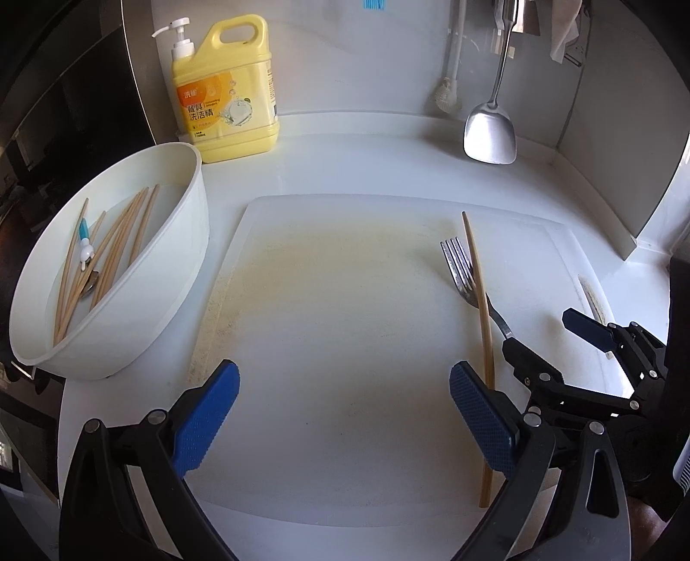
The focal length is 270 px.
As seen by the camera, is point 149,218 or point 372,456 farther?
point 149,218

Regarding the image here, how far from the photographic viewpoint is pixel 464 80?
0.29m

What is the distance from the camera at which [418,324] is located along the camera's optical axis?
0.568ft

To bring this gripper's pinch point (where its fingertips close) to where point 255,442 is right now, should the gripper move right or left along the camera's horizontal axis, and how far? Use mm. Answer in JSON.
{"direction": "left", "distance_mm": 53}

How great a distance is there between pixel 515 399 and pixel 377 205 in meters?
0.20

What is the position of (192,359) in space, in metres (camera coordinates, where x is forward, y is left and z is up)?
(0.159, 0.107, -0.050)

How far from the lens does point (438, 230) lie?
227mm

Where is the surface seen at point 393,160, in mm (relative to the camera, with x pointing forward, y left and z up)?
(322, -65, 172)

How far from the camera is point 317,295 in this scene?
0.615ft

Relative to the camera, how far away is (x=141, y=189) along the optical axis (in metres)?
0.26

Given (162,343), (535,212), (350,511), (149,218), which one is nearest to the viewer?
(350,511)

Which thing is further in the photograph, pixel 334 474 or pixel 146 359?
pixel 146 359

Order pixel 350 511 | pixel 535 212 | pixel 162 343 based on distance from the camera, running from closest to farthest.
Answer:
1. pixel 350 511
2. pixel 162 343
3. pixel 535 212

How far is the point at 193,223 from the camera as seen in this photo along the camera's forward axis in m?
0.17

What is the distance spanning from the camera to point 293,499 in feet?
0.36

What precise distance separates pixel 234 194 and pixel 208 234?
0.267ft

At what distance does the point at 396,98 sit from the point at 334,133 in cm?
11.8

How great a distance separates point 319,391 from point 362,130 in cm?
39.2

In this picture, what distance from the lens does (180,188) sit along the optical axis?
10.16 inches

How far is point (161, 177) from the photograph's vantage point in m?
0.26

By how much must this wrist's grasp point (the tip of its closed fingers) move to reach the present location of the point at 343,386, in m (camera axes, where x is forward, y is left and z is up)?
(0.020, 0.001, -0.023)

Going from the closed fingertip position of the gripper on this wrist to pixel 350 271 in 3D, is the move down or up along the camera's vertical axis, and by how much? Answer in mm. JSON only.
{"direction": "up", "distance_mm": 48}

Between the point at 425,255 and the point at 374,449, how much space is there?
0.493ft

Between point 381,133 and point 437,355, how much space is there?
0.37m

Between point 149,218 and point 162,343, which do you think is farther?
point 149,218

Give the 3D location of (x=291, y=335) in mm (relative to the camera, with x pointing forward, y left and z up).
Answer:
(170, 35, -31)

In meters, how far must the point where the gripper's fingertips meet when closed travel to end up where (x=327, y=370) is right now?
0.03
